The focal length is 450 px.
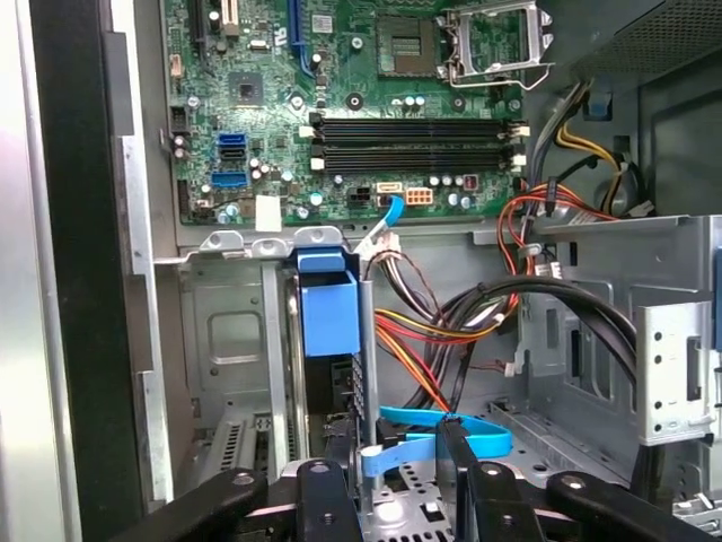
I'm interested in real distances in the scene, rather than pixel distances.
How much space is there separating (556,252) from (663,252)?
88 mm

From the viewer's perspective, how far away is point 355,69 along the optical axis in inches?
12.02

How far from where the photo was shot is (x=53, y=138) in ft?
0.43

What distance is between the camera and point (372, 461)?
0.490 feet

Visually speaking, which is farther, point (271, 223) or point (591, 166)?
point (591, 166)

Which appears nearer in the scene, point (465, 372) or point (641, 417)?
point (641, 417)

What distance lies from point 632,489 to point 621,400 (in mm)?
50

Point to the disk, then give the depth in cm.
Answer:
(331,317), 16.9 cm

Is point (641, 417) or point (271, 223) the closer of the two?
point (641, 417)

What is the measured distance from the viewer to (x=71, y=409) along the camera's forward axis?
0.451 ft

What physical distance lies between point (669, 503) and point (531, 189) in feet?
0.68

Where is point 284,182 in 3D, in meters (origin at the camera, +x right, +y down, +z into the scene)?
(-0.051, -0.063, 0.299)

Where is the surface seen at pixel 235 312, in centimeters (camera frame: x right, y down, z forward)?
(-8.8, 2.5, 31.2)

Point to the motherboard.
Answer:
[371,101]

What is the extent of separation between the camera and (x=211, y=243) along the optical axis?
158mm

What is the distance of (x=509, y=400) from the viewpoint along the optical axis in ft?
1.16

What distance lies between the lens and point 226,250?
158 mm

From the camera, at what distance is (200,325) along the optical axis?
1.012 ft

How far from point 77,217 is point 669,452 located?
0.27 meters

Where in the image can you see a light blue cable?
(412, 419)
